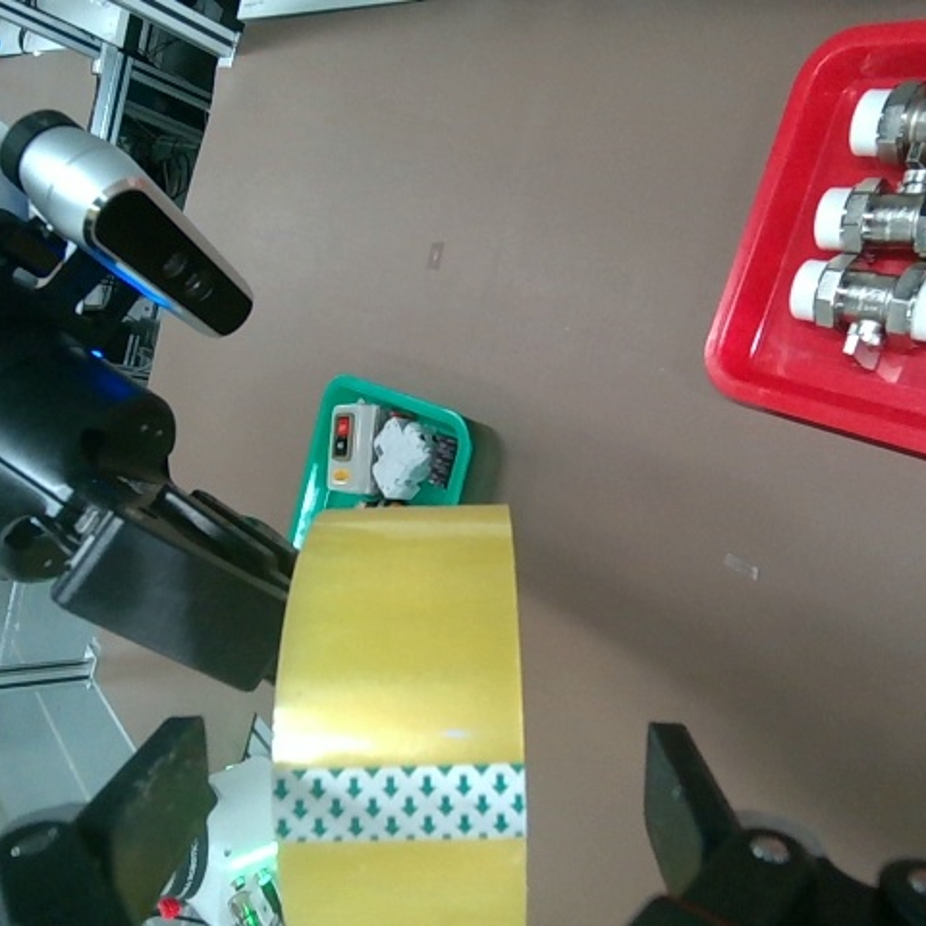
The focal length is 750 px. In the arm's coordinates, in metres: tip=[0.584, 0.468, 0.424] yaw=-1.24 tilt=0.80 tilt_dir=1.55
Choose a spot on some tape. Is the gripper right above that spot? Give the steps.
Tape: at (402, 656)
Where the gripper would land: (478, 727)
Gap right in the image ≈ -0.019 m
Gap up in the image ≈ 0.016 m
Image right, in the arm's axes = (cos(yaw), sin(yaw)) = (cos(-1.24), sin(-1.24)) = (0.325, -0.946)
Image up, in the arm's axes = (-sin(yaw), cos(yaw)) = (0.946, 0.325)
Move = gap right · image right + gap up · image up = -0.019 · (0.325, -0.946) + 0.016 · (0.946, 0.325) = (0.009, 0.023) m
Goal = tip + move = (0.584, 0.468) + (0.009, 0.023) = (0.593, 0.491) m
Distance to move = √(0.009² + 0.023²) = 0.025 m
Lined up (within 0.02 m)? 0.025 ≥ 0.02, so no
